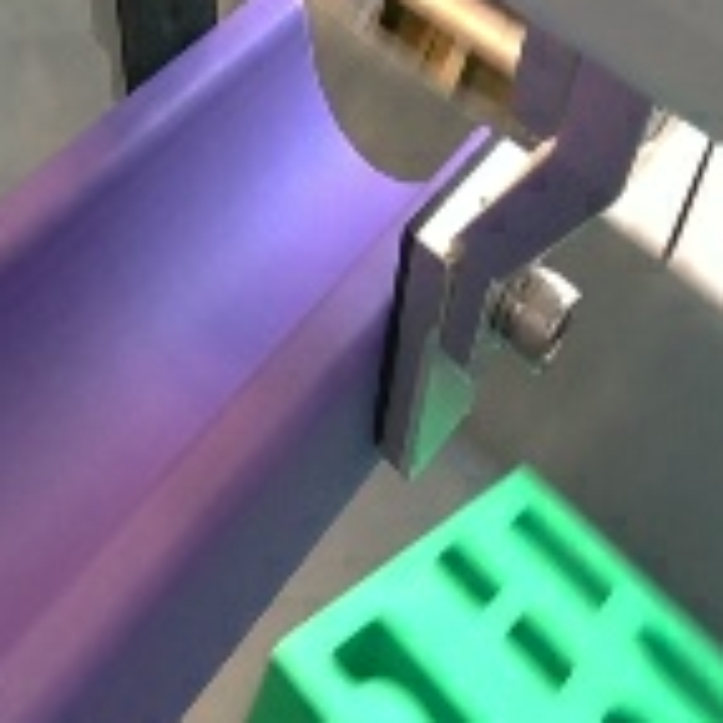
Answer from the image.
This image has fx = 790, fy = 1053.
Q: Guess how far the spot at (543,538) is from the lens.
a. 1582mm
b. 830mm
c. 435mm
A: c
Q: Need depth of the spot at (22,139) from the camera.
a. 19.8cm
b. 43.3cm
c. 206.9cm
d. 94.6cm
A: b
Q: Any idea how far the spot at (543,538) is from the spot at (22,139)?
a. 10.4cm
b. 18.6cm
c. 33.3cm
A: c
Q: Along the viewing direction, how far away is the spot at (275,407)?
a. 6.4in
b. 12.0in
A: a
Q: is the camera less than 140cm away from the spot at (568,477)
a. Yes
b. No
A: a
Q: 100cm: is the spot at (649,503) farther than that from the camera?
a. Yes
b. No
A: b
